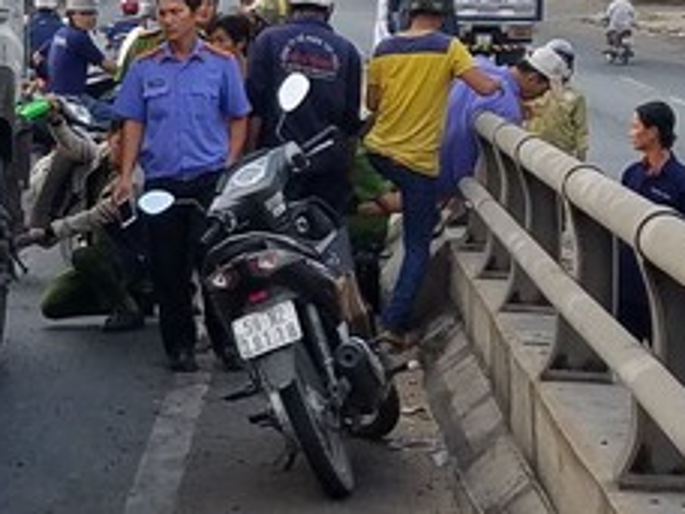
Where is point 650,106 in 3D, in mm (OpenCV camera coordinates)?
(1175, -578, 9053)

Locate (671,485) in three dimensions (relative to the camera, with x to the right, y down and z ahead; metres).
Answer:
(0.78, 0.55, 5.70)

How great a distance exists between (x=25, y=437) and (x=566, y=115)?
3.37 metres

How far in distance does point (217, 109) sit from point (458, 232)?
1.60 m

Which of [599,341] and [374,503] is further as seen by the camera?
[374,503]

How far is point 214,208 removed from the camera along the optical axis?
27.2ft

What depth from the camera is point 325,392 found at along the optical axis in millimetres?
7998

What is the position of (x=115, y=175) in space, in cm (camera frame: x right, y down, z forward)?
(-104, -37, 1066)

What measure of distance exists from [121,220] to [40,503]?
2.69m

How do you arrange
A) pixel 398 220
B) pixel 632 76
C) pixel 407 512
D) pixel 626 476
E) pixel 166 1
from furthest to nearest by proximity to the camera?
pixel 632 76 → pixel 398 220 → pixel 166 1 → pixel 407 512 → pixel 626 476

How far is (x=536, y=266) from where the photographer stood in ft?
25.2

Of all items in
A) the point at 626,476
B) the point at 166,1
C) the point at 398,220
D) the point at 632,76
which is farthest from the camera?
the point at 632,76

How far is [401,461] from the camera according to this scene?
8.64 meters

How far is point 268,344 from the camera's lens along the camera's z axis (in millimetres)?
7653

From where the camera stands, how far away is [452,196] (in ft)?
35.7

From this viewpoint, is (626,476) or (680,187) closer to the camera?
(626,476)

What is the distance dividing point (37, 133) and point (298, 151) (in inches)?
191

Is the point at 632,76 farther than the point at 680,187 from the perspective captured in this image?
Yes

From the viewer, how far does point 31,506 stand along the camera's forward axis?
25.8 feet

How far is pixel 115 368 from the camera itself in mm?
10620

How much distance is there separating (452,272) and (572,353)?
3459 millimetres

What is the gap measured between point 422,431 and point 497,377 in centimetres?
74

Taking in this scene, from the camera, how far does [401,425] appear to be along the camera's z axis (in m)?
9.33
